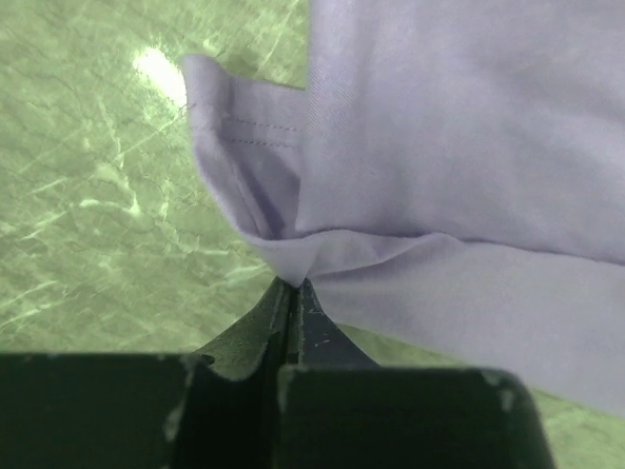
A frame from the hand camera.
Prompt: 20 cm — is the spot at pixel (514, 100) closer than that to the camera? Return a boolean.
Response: true

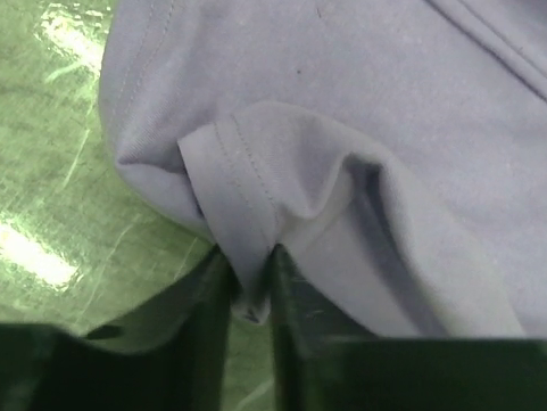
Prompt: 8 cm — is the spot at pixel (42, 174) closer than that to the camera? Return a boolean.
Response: false

